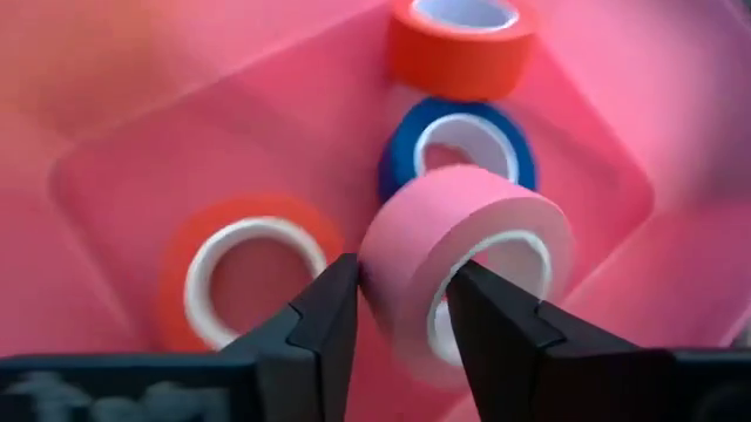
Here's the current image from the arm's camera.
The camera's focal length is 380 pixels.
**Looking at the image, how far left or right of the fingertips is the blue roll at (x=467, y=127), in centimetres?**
2.7 cm to the right to line up with the blue roll at (x=467, y=127).

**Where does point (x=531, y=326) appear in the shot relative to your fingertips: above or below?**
Point (x=531, y=326) appears below the fingertips in the shot.

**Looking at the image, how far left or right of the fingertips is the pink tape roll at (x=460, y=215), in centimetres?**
1.1 cm to the right to line up with the pink tape roll at (x=460, y=215).

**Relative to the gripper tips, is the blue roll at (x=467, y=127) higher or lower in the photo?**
In the photo, the blue roll at (x=467, y=127) appears higher than the gripper tips.

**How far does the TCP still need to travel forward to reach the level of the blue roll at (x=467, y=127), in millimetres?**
Around 61 mm to go.

